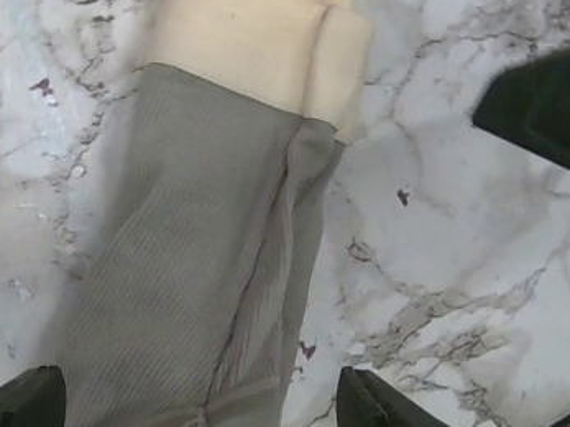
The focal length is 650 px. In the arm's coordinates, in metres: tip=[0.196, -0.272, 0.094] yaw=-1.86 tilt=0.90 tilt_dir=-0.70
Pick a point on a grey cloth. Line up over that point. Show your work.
Grey cloth: pixel (178, 348)
Going straight down, the gripper lands at: (123, 352)
Offset right in the picture ~ 0.016 m
Offset up in the picture ~ 0.000 m
Picture right, in the arm's axes = (cos(yaw), sin(yaw)) = (cos(-1.86), sin(-1.86)) = (-0.285, -0.958)
Picture up, in the arm's axes = (-sin(yaw), cos(yaw)) = (0.958, -0.285)
Move = offset right * picture right + offset up * picture up = 0.016 * (-0.285, -0.958) + 0.000 * (0.958, -0.285) = (-0.005, -0.015) m
Goal = tip + move = (0.196, -0.272) + (-0.005, -0.015) = (0.191, -0.287) m
Length of the move = sqrt((-0.005)**2 + (-0.015)**2) = 0.016 m
Lined up already (within 0.02 m)? 0.016 < 0.02, so yes
